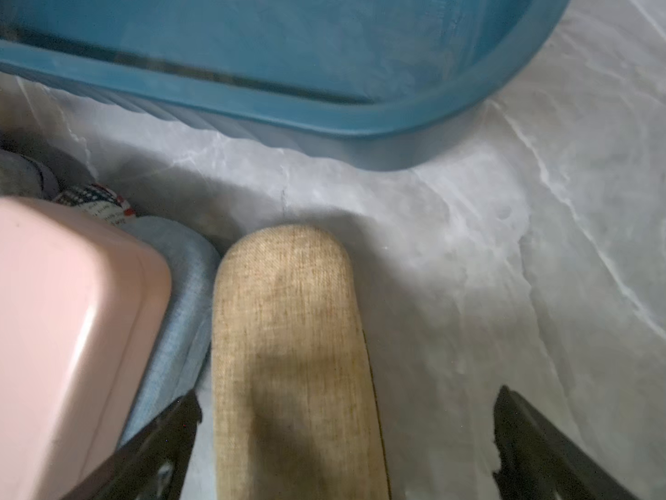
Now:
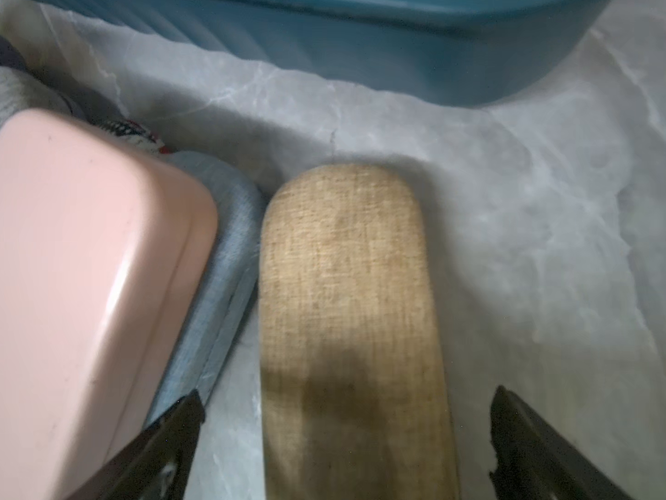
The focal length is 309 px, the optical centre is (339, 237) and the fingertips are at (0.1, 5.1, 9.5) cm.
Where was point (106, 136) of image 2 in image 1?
[70, 217]
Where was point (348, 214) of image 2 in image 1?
[286, 272]
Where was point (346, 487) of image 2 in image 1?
out of view
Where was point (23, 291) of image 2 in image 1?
out of view
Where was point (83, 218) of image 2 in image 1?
[46, 295]
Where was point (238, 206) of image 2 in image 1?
[192, 267]
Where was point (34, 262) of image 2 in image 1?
[2, 335]
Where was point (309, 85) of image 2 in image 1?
[261, 149]
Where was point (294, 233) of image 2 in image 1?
[240, 291]
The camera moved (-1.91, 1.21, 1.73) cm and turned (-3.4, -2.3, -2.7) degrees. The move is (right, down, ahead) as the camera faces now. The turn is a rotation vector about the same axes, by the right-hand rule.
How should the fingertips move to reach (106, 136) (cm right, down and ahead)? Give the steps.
Match in image 1: (70, 217)
Lens distortion: small
Corrected for the turn = (70, 217) rotated by (3.4, 2.3, 2.7) degrees = (91, 187)
Disparity in y = 187 − 136 = 51 px
Pixels from centre = 187 − 237 = -50 px
Depth = (focal length × move down − pixels from centre × move ahead) / disparity = (309 × 1.21 − (-50) × 1.73) / 51 = (373.89 − (-86.5)) / 51 = 460.39 / 51 = 9.0 cm
Right of the camera = (x − centre x) × depth / focal length = (106 − 339) × 9.0 / 309 = -6.8 cm
Down from the camera = (y − centre y) × depth / focal length = (136 − 237) × 9.0 / 309 = -2.9 cm
From the fingertips = (right, down, depth) − fingertips = (-6.8, -2.9, 9.0) − (0.1, 5.1, 9.5) = (-6.9, -8.0, -0.5) cm
Is that point where the fingertips would close? no
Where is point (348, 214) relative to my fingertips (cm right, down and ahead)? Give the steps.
Match in image 1: (286, 272)
Lens distortion: small
Corrected for the turn = (286, 272) rotated by (3.4, 2.3, 2.7) degrees = (298, 251)
Disparity in x = 298 − 348 = -50 px
Pixels from centre = 298 − 339 = -41 px
Depth = (focal length × move right − pixels from centre × move ahead) / disparity = (309 × (-1.91) − (-41) × 1.73) / (-50) = (-590.19 − (-70.93)) / (-50) = -519.26 / (-50) = 10.4 cm
Right of the camera = (x − centre x) × depth / focal length = (348 − 339) × 10.4 / 309 = 0.3 cm
Down from the camera = (y − centre y) × depth / focal length = (214 − 237) × 10.4 / 309 = -0.8 cm
From the fingertips = (right, down, depth) − fingertips = (0.3, -0.8, 10.4) − (0.1, 5.1, 9.5) = (0.2, -5.9, 0.9) cm
Is that point where the fingertips would close? no
